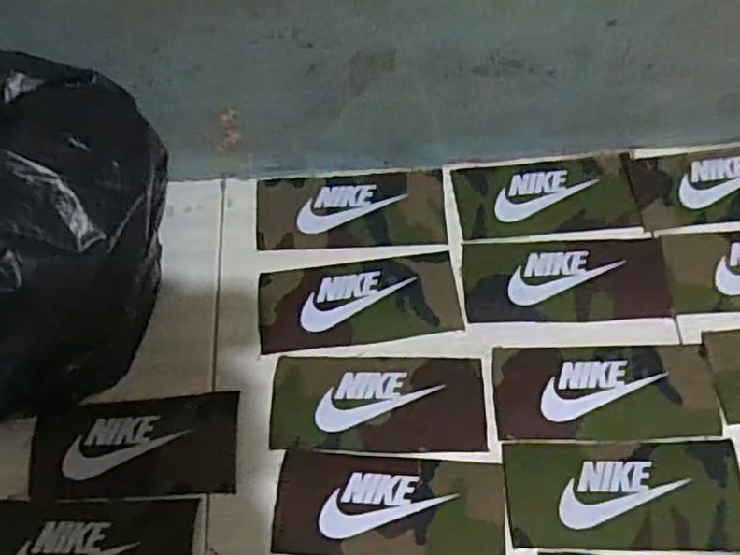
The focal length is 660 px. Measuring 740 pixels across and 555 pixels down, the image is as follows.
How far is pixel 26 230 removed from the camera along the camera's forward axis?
0.388 m

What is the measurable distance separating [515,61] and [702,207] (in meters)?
0.226

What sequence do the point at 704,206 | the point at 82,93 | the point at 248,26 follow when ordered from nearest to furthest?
1. the point at 82,93
2. the point at 248,26
3. the point at 704,206

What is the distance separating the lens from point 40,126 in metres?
0.422

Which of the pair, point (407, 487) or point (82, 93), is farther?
point (407, 487)

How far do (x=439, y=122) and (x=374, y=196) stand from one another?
9.0 centimetres

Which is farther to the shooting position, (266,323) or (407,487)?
(266,323)

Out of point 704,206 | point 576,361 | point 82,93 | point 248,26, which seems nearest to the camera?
point 82,93

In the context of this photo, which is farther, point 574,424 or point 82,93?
point 574,424

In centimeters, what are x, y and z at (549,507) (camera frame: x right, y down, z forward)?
(13.8, 17.7, 50.1)

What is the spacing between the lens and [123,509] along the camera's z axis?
0.511 metres

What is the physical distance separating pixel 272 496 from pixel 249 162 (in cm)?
31.0

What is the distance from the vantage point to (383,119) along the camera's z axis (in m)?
0.595

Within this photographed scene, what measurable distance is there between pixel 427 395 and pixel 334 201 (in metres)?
0.209

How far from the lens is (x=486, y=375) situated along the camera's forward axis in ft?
1.811

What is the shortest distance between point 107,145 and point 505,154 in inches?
14.61

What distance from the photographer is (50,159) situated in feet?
1.345

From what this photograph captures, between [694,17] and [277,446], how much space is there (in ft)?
1.532

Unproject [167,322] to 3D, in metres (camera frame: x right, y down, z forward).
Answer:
(-0.179, 0.040, 0.577)

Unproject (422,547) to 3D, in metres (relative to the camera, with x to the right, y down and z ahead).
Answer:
(0.040, 0.205, 0.493)

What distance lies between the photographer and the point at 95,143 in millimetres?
433

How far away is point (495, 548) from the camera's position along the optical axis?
0.490 metres

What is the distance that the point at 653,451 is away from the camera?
51.6 cm
